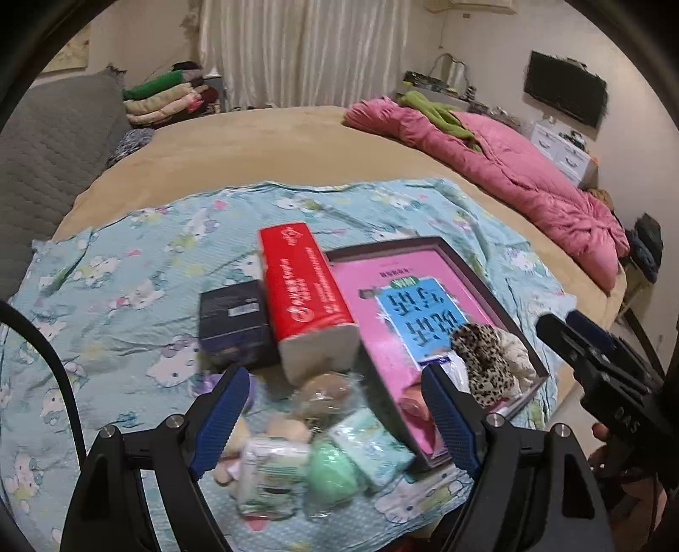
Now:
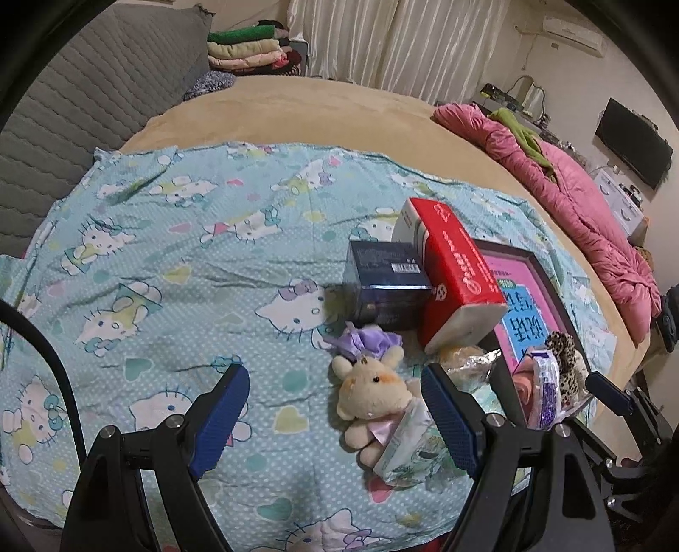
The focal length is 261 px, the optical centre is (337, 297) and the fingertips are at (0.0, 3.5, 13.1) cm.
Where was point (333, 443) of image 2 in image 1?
[208, 478]
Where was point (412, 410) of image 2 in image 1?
[238, 450]
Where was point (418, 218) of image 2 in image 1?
[263, 251]
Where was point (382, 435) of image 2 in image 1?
[235, 471]
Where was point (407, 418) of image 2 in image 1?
[241, 457]
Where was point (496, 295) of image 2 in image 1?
[333, 316]
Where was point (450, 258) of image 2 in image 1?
[280, 288]
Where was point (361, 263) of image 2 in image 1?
[203, 315]
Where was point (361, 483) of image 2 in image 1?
[236, 512]
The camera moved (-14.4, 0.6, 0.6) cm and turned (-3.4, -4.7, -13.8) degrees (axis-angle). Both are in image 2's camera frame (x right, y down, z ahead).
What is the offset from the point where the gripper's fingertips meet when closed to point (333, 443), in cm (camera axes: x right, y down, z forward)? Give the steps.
Same point in image 1: (208, 478)
Lens distortion: too large to triangulate
Estimated depth ≈ 20.1 cm
Right of the camera ≈ -0.3 cm
Down from the camera ≈ 12.7 cm
From the fingertips = (right, down, depth) − fingertips = (-0.3, 12.7, 20.1) − (0.0, 3.5, 13.1) = (-0.3, 9.2, 7.0) cm
If I closed now, would that point be between the fingertips? no
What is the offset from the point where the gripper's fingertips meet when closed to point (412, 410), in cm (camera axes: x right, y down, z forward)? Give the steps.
Same point in image 1: (238, 450)
Lens distortion: too large to triangulate
Estimated depth ≈ 17.5 cm
Right of the camera ≈ 5.6 cm
Down from the camera ≈ 8.4 cm
From the fingertips = (right, down, depth) − fingertips = (5.6, 8.4, 17.5) − (0.0, 3.5, 13.1) = (5.6, 4.9, 4.4) cm
If I closed now, would that point be between the fingertips? no
